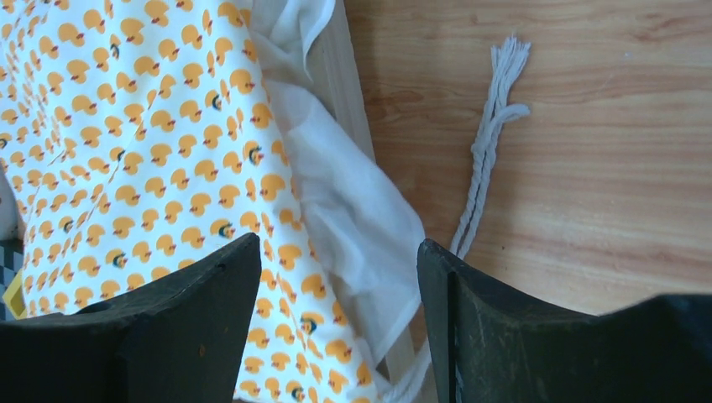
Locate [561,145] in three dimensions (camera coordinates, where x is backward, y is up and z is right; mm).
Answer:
(-291, 44, 170)

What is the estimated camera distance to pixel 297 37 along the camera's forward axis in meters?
0.239

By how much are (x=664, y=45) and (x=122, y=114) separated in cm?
40.1

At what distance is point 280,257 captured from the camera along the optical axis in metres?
0.213

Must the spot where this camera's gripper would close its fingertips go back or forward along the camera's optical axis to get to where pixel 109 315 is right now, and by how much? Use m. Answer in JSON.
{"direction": "back", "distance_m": 0.081}

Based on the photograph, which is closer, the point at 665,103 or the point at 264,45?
the point at 264,45

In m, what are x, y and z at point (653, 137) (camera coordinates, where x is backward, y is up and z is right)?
(-0.265, 0.046, 0.225)

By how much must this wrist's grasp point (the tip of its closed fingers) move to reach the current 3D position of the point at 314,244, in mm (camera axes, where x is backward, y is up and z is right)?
(-74, -10, -18)

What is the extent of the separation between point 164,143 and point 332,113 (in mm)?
121

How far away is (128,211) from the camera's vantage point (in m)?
0.263

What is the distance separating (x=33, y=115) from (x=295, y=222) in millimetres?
309

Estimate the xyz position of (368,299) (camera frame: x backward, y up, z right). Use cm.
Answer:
(-22.6, -6.3, 1.0)

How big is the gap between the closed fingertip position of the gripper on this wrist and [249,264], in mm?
36

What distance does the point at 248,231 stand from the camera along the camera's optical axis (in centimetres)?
24.6

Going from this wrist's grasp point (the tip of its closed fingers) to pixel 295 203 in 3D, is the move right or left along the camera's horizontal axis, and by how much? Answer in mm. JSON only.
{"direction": "left", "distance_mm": 29}

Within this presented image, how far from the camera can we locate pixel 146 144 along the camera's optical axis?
0.254m

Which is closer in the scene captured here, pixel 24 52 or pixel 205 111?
pixel 205 111

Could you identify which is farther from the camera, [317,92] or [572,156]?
[572,156]

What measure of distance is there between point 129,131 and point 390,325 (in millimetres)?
239

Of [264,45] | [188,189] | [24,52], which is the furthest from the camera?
[24,52]

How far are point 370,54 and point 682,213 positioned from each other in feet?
0.939

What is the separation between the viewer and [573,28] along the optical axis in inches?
11.05

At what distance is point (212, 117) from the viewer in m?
0.242

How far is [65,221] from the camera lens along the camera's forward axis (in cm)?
29.9

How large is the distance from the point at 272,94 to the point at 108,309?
0.172 metres

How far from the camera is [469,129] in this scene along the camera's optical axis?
320mm

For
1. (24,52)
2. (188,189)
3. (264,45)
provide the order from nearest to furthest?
(264,45) < (188,189) < (24,52)
